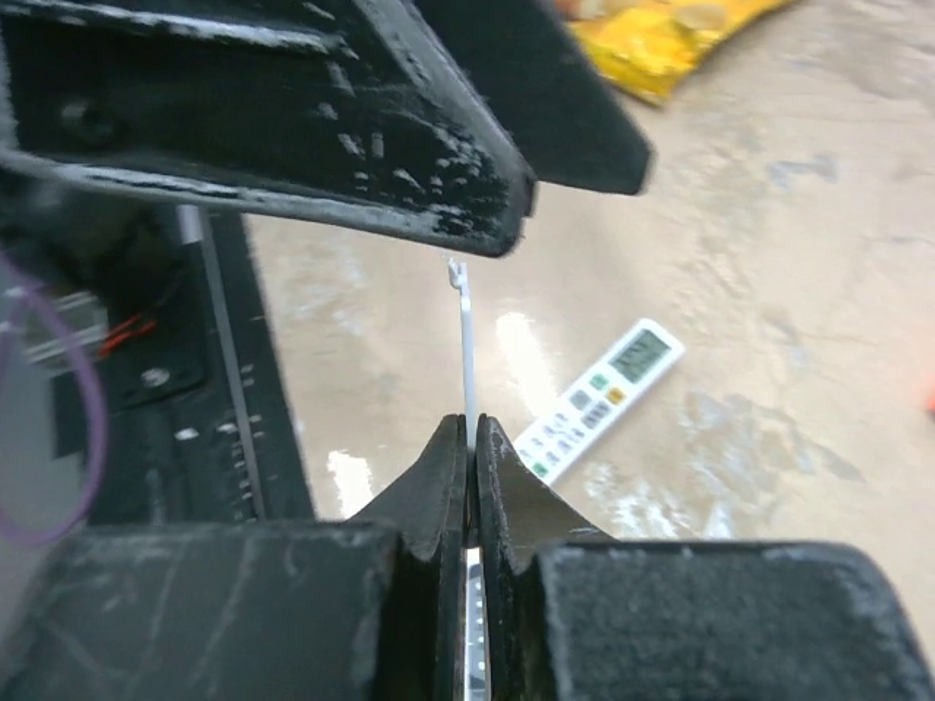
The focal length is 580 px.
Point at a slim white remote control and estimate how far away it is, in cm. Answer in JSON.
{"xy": [608, 387], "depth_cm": 37.8}
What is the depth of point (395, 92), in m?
0.08
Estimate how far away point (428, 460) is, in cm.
10.9
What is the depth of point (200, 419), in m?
0.41
